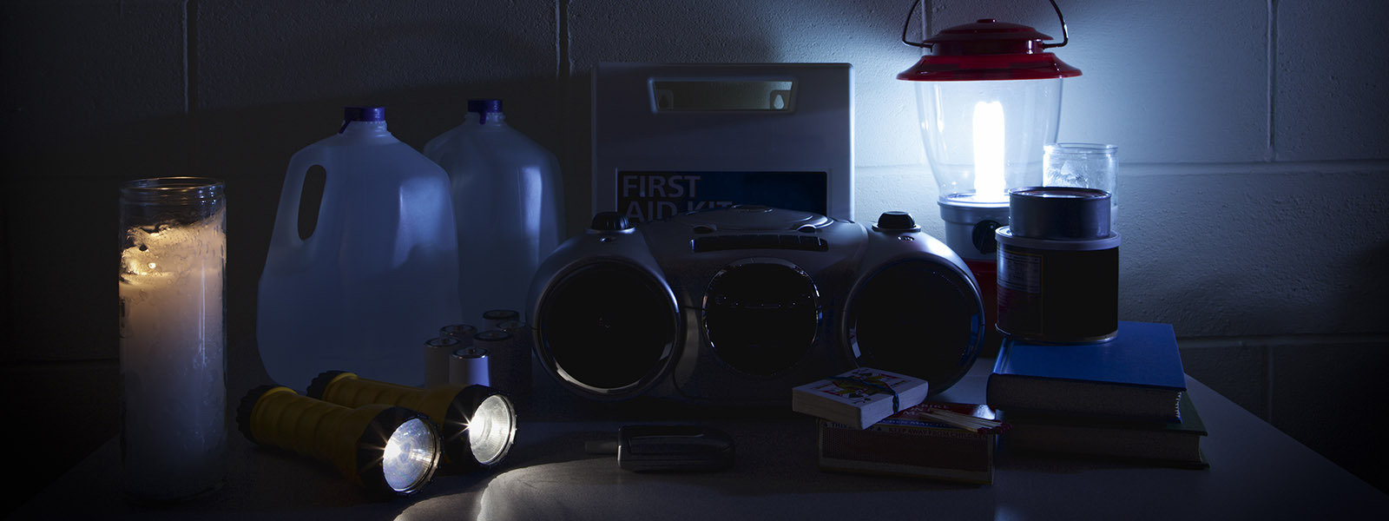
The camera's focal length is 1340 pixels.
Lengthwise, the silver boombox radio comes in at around 0.37m.
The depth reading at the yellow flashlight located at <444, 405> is 0.99m.
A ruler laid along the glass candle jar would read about 0.23m.
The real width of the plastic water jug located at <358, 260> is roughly 0.17m.
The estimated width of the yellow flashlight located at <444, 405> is 0.06m.
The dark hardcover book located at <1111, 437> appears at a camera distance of 1.02m.
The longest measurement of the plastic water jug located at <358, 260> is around 0.27m.
